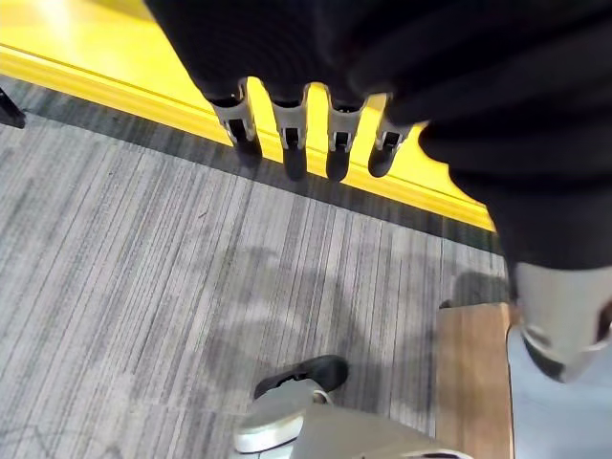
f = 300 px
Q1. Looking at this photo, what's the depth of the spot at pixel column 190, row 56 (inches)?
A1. Approximately 2.8 inches.

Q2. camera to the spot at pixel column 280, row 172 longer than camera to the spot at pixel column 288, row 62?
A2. Yes.

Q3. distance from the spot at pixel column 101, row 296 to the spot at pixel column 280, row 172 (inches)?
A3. Approximately 16.7 inches.

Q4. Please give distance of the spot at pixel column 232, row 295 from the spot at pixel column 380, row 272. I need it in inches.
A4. Approximately 13.0 inches.

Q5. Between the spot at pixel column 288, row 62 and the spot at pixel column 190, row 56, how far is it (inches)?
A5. Approximately 1.0 inches.

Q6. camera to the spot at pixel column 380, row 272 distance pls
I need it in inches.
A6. Approximately 27.0 inches.

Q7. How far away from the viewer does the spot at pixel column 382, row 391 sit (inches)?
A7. Approximately 24.5 inches.

